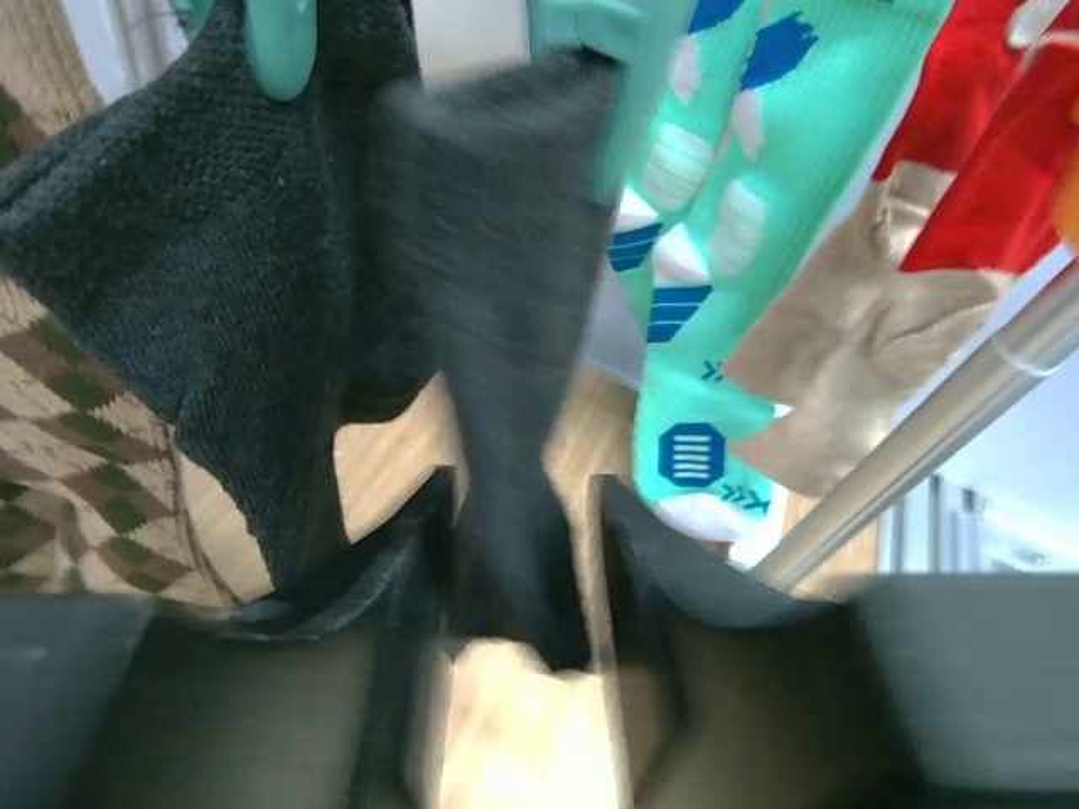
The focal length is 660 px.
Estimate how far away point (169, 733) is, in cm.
3.7
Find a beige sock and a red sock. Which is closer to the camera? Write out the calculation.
Beige sock: pixel (837, 285), depth ≈ 28.5 cm
Red sock: pixel (971, 66), depth ≈ 21.9 cm
Comparison: 21.9 < 28.5
Closer: red sock
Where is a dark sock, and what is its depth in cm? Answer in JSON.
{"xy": [496, 228], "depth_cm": 10.7}
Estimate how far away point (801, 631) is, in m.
0.041
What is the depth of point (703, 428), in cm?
44.2
